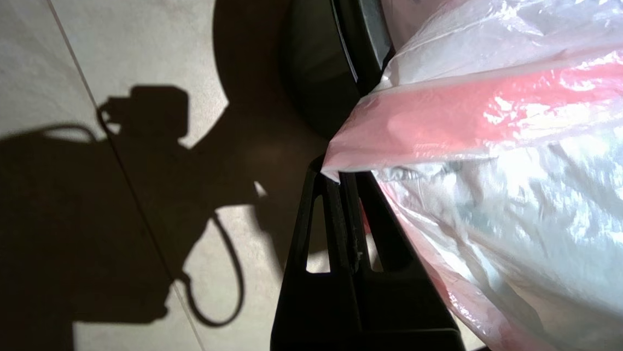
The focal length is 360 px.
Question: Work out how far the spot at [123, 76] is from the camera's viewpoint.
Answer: 33.9 cm

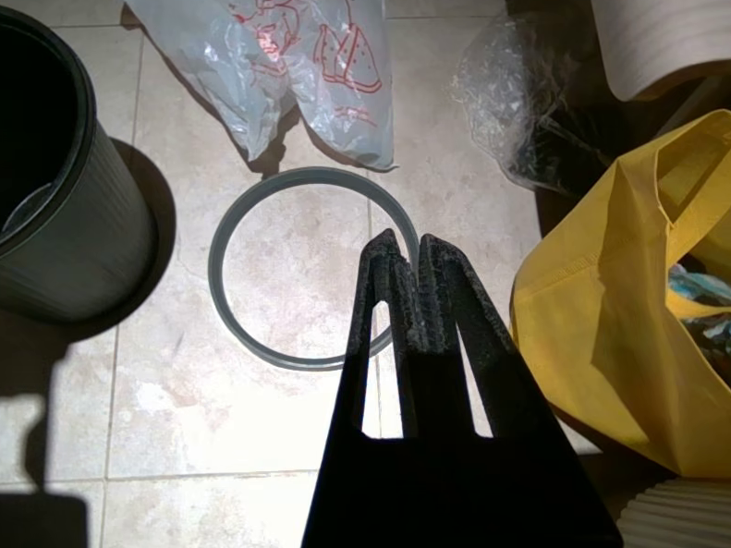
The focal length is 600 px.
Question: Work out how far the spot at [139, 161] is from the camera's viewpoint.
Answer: 74.3 cm

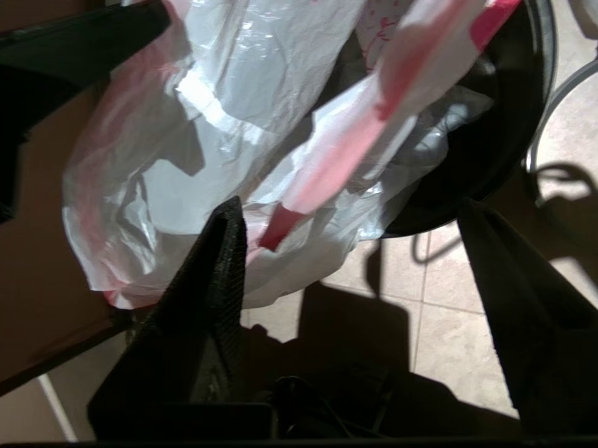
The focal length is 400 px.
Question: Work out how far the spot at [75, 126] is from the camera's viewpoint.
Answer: 68.8 cm

